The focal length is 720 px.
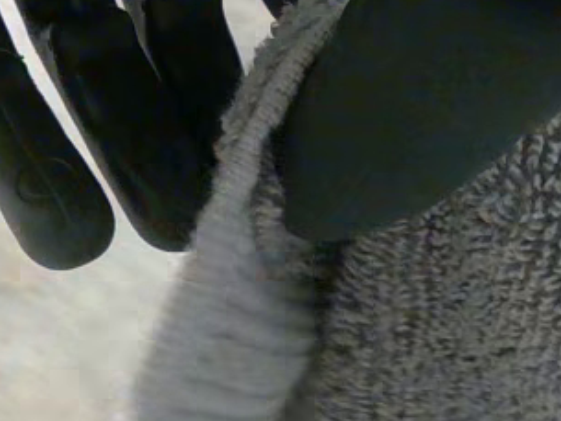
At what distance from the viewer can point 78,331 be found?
1.955ft

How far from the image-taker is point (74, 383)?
23.17 inches

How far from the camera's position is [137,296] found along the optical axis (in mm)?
608

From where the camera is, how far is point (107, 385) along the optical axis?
59.3 centimetres
